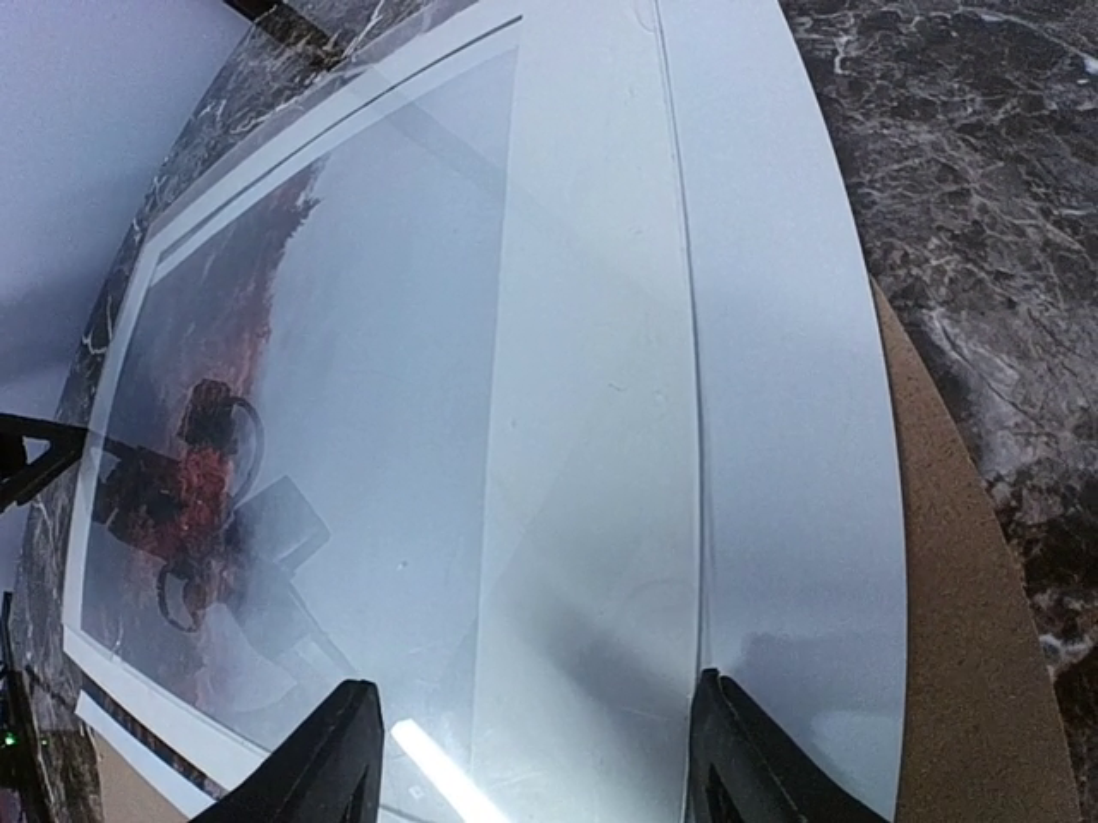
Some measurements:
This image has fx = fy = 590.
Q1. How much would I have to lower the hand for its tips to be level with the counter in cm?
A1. 1.9 centimetres

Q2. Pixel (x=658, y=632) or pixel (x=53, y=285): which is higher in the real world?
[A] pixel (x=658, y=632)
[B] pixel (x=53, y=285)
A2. [B] pixel (x=53, y=285)

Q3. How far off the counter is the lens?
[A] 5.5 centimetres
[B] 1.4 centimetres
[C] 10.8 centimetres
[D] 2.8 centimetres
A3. [C] 10.8 centimetres

